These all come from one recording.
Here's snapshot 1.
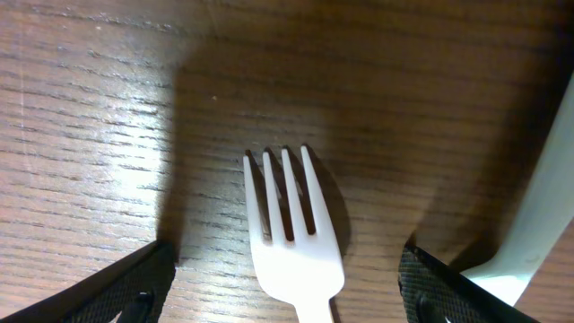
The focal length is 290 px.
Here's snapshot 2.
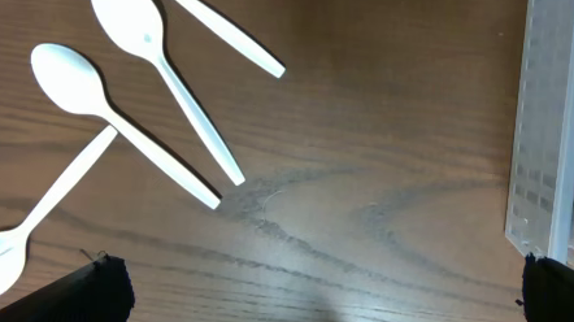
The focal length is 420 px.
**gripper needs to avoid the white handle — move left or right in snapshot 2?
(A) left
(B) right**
B

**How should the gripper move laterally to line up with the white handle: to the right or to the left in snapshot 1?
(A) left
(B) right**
B

